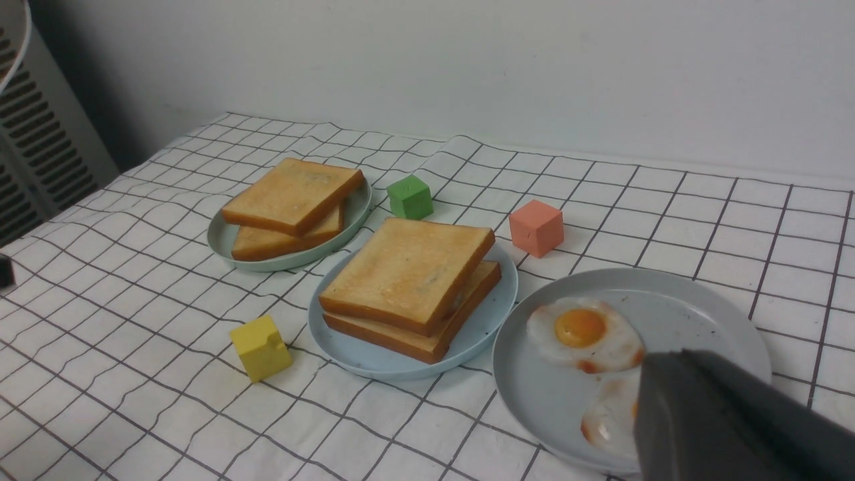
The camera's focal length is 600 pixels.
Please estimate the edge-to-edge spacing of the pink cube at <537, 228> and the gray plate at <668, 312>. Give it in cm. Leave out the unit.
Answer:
6.1
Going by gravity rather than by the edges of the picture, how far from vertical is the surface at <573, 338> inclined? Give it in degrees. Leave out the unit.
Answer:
71
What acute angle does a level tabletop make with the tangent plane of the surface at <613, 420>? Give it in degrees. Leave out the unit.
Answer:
6
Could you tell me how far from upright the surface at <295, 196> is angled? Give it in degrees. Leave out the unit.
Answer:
90
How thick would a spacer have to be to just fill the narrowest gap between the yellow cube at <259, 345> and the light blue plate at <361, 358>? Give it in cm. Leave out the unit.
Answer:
2.5
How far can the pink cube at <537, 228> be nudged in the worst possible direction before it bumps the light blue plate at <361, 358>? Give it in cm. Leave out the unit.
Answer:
3.1
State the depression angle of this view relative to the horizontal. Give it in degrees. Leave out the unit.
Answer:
35
